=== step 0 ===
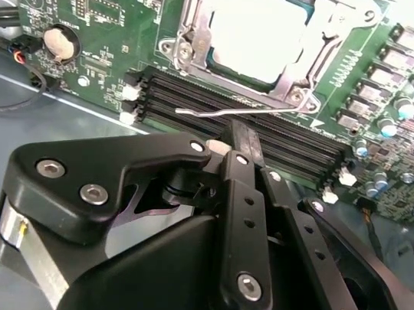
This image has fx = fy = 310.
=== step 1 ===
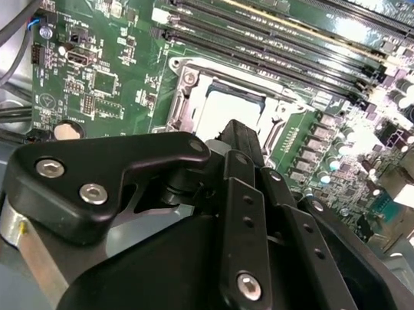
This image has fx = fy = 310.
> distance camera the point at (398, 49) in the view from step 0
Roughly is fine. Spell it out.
one hundred fifty millimetres
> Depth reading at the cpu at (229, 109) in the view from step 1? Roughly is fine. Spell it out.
two hundred nineteen millimetres
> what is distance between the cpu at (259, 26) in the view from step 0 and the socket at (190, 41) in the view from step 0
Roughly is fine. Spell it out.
forty millimetres
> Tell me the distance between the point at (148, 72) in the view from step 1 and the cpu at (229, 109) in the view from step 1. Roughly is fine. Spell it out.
sixty-three millimetres
